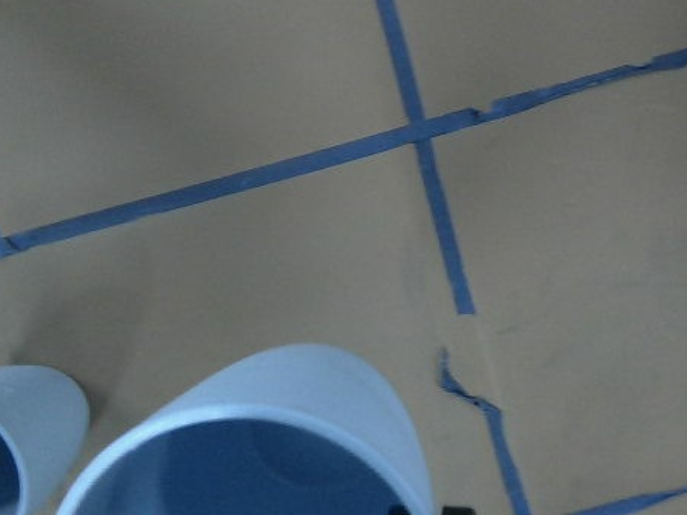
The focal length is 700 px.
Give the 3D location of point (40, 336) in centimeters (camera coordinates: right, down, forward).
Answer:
(-16.8, 4.4, 39.5)

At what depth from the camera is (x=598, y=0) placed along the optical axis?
36.6 centimetres

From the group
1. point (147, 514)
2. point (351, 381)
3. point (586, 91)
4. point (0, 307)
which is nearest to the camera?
point (147, 514)

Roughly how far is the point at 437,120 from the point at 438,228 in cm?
5.8

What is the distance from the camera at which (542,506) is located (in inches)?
15.31

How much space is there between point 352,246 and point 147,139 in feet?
0.405

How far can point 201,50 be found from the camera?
378mm

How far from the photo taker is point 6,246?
39.2 centimetres

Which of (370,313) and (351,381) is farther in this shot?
(370,313)

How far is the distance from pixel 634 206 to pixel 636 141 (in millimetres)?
35

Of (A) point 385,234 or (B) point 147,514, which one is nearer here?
(B) point 147,514

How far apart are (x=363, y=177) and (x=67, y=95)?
16.2cm

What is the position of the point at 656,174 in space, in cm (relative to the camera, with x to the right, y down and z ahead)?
(16.9, -4.5, 37.1)

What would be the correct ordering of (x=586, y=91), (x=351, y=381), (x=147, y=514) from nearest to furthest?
(x=147, y=514)
(x=351, y=381)
(x=586, y=91)

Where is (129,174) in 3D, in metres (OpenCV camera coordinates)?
(-0.115, -0.044, 0.385)

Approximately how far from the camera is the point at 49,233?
39.0cm

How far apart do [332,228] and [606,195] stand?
150 millimetres

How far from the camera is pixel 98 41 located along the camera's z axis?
38.0cm

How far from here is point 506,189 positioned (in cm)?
37.6

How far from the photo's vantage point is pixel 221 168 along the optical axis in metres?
0.383

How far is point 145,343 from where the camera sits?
1.288ft

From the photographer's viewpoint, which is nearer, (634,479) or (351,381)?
(351,381)
